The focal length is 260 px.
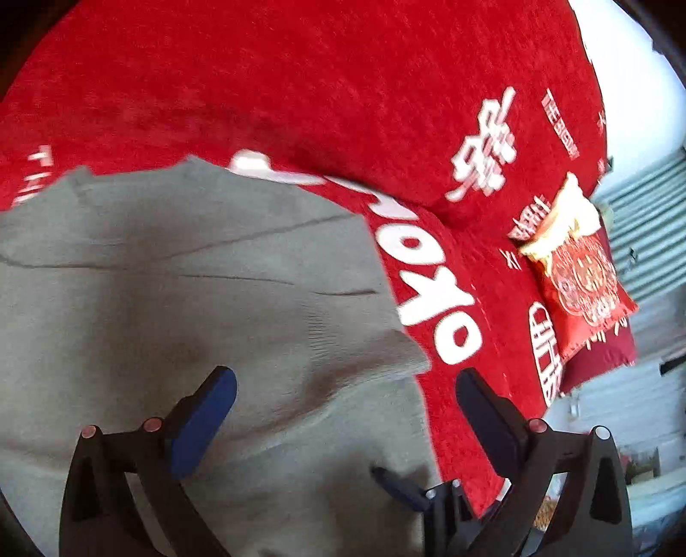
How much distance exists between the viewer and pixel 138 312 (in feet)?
0.426

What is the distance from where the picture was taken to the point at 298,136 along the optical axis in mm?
211

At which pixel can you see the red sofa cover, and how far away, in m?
(299,86), 0.164 m

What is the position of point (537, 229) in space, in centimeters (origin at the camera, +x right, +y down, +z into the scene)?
(54.8, -18.0, 59.4)

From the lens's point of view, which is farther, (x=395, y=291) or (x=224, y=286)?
(x=395, y=291)

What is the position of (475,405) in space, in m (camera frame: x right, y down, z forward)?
(0.050, 0.043, 0.087)

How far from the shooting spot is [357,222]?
10.47 inches

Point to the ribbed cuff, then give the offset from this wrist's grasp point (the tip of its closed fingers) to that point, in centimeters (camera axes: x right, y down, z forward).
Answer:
(369, 347), offset (1.9, 0.8, 7.4)

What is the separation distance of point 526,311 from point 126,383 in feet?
2.238

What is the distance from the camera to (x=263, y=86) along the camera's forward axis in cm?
15.4

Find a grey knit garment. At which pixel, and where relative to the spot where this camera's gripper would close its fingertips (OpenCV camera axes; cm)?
(171, 308), offset (-11.3, -2.4, 1.4)

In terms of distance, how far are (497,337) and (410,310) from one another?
10.12 inches

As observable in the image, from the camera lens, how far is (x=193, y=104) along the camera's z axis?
14.5 centimetres

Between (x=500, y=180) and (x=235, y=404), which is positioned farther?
(x=500, y=180)

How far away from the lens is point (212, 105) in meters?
0.153

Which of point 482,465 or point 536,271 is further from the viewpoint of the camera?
point 536,271

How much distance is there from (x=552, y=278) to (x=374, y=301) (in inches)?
27.63

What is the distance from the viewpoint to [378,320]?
0.220 m

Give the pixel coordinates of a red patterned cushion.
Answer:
[583, 279]

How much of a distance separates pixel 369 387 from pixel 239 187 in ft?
0.671

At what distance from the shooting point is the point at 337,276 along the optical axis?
223 millimetres
